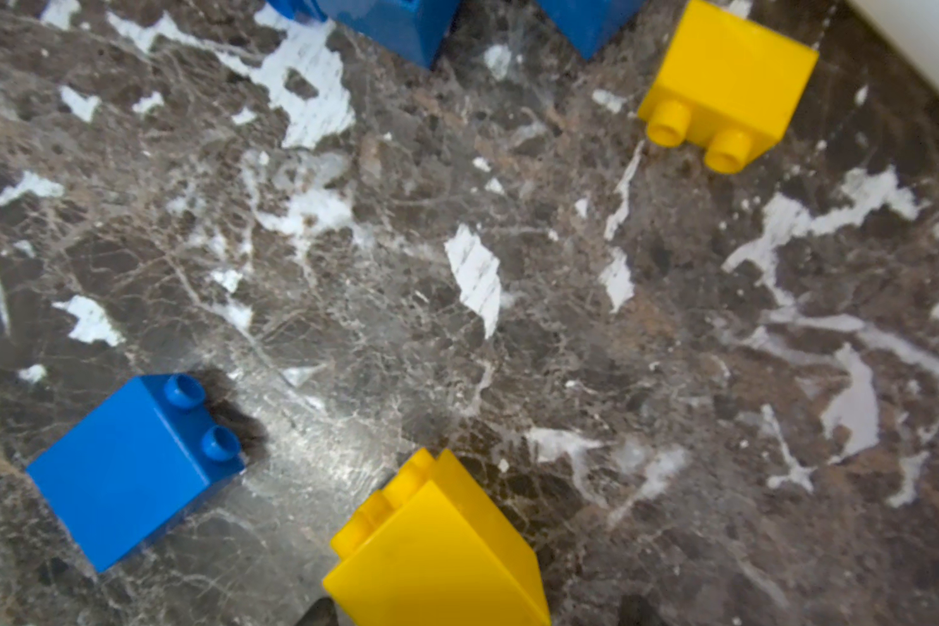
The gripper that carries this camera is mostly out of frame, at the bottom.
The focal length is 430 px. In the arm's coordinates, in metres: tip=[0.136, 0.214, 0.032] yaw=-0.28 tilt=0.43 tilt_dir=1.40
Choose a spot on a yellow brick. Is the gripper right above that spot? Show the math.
Yellow brick: pixel (437, 590)
Going straight down, the gripper lands at: (471, 621)
Offset right in the picture: about -0.007 m
Offset up in the picture: about 0.009 m
Picture right, in the arm's axes = (cos(yaw), sin(yaw)) = (cos(-0.28), sin(-0.28)) = (0.961, -0.276)
Picture up, in the arm's axes = (-sin(yaw), cos(yaw)) = (0.276, 0.961)
Move = offset right * picture right + offset up * picture up = -0.007 * (0.961, -0.276) + 0.009 * (0.276, 0.961) = (-0.004, 0.011) m
Target = tip + move = (0.136, 0.214) + (-0.004, 0.011) = (0.132, 0.225) m
Distance to move = sqrt((-0.004)^2 + 0.011^2) = 0.012 m
Lined up (within 0.02 m)? 0.012 < 0.02, so yes
